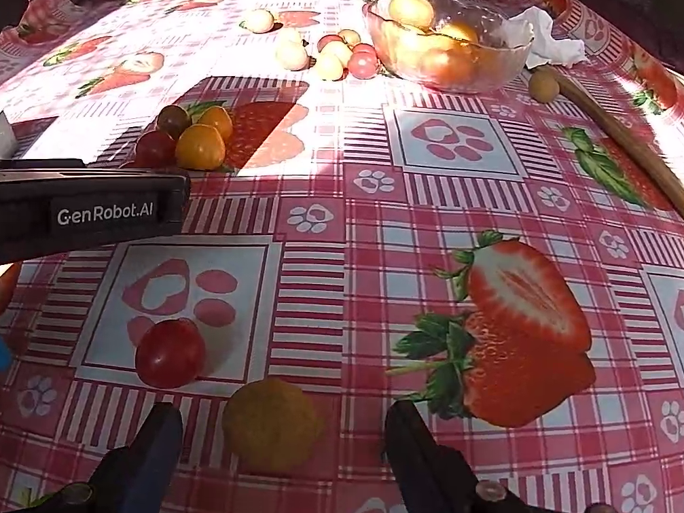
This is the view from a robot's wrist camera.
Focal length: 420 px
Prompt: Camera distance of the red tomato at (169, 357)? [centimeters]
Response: ~12.6cm.

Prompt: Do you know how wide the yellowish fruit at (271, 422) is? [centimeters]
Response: ~2.7cm.

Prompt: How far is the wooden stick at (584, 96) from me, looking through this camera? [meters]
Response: ~0.234m.

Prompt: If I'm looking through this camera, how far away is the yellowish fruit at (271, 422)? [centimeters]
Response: ~11.0cm.

